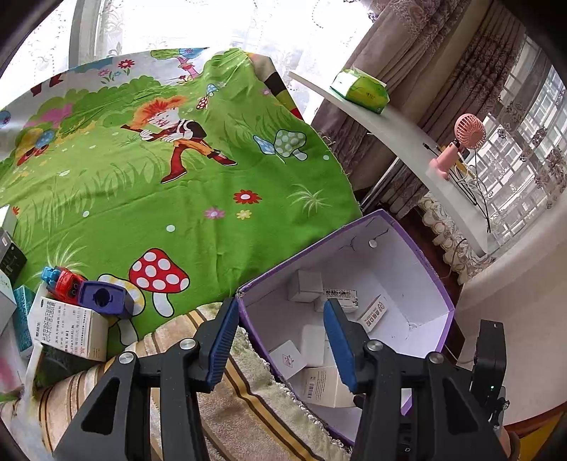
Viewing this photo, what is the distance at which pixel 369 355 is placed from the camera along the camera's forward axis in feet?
0.233

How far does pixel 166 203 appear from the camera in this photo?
0.238 metres

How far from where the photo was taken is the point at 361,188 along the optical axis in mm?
1320

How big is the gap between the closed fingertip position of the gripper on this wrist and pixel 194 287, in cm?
10.7

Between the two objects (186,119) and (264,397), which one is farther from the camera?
(186,119)

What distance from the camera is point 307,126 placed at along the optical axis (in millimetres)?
326

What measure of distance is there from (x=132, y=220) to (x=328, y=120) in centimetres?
90.1

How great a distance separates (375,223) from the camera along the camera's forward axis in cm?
38.0

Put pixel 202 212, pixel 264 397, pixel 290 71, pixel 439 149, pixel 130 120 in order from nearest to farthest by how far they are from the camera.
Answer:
1. pixel 264 397
2. pixel 202 212
3. pixel 130 120
4. pixel 290 71
5. pixel 439 149

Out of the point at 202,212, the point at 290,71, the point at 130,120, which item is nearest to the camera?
the point at 202,212

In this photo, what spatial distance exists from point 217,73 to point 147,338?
0.481 m

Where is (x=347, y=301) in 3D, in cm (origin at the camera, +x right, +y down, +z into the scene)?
(11.1, 9.2, 33.9)

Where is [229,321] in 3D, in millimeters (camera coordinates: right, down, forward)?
(-22, 34, 92)

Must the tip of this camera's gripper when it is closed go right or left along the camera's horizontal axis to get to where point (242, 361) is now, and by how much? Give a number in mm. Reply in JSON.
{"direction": "left", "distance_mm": 27}

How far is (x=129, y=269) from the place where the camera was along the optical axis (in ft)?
0.599

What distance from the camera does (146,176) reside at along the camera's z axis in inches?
9.82

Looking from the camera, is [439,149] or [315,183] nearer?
[315,183]

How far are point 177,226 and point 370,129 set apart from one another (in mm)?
421

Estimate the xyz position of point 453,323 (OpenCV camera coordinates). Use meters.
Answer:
(1.164, 0.526, 1.051)

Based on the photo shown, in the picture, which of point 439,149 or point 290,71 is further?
point 439,149

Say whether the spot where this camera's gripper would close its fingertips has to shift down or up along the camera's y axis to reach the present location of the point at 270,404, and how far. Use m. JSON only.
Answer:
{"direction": "down", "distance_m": 0.073}

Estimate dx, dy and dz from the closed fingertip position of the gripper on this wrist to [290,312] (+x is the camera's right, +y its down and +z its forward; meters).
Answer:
(0.017, 0.068, 0.193)

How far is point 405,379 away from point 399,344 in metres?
0.376

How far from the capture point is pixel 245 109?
34.1cm

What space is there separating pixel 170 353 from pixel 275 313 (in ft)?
0.848

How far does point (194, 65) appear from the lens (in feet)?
1.236

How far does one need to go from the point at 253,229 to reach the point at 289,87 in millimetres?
602
